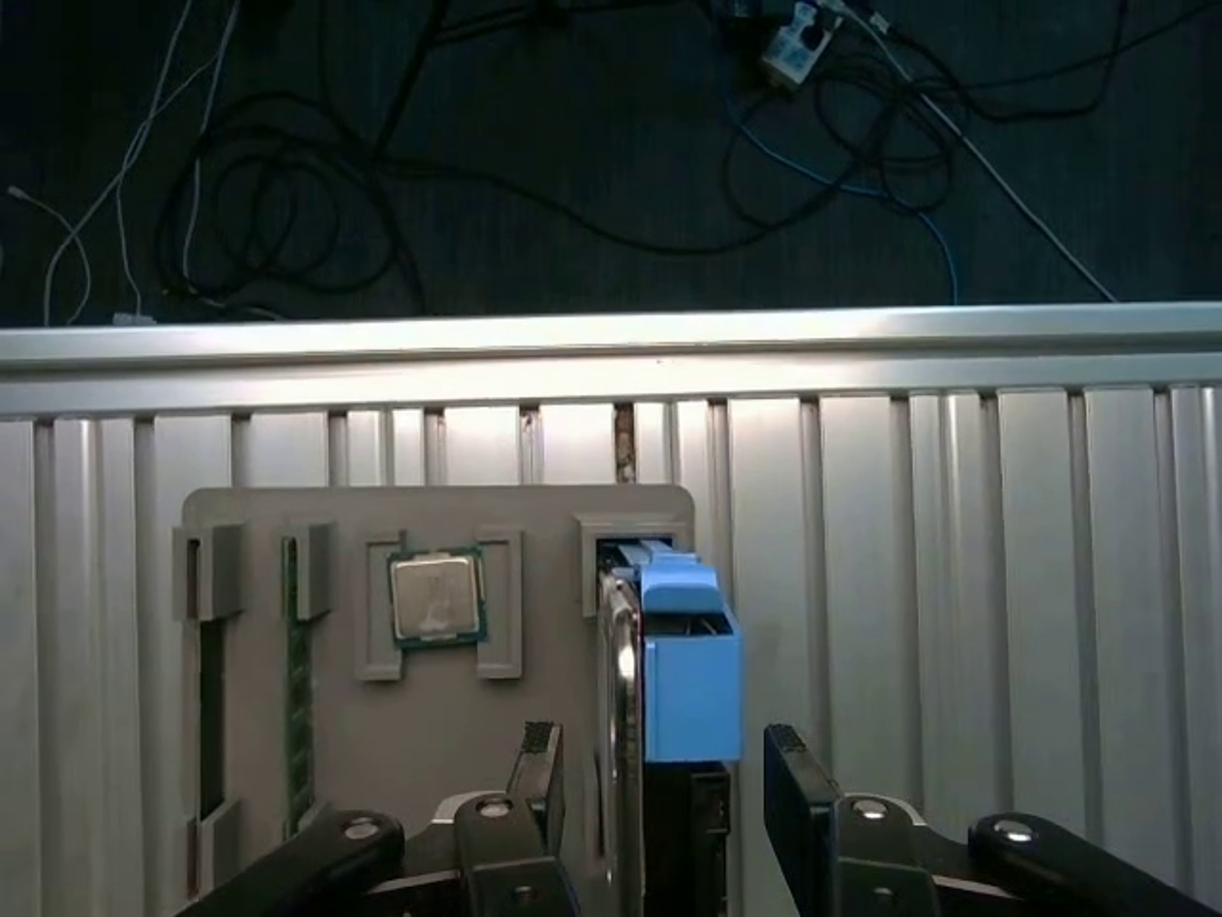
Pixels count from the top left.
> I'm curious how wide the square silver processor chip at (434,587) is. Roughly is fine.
33 mm
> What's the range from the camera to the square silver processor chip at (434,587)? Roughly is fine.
293 mm
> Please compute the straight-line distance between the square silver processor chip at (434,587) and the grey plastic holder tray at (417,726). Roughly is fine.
59 mm
